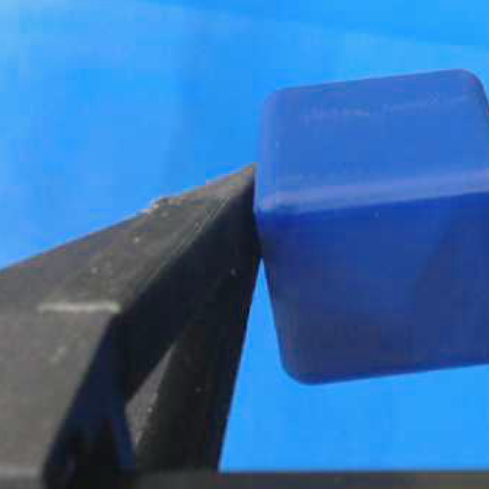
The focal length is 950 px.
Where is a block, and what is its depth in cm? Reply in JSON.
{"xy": [386, 228], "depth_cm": 13.3}
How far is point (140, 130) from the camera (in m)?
0.488
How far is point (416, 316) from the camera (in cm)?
14.1
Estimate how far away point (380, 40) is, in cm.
53.8
